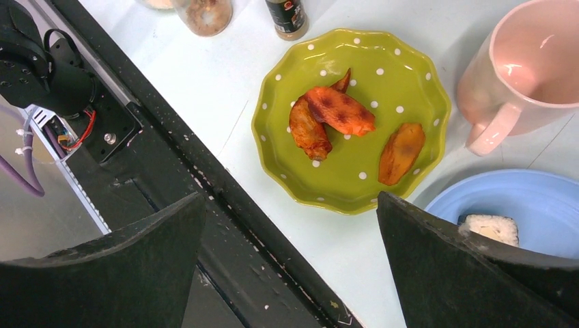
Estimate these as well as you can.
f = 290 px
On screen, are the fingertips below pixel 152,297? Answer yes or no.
No

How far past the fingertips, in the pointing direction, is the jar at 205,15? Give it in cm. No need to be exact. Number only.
27

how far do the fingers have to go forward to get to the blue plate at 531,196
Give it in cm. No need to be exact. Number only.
6

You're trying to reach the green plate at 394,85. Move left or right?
right

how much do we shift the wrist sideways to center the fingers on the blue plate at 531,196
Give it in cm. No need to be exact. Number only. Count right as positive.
+21

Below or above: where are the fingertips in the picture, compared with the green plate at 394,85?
Below

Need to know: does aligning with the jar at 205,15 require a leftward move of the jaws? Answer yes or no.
Yes

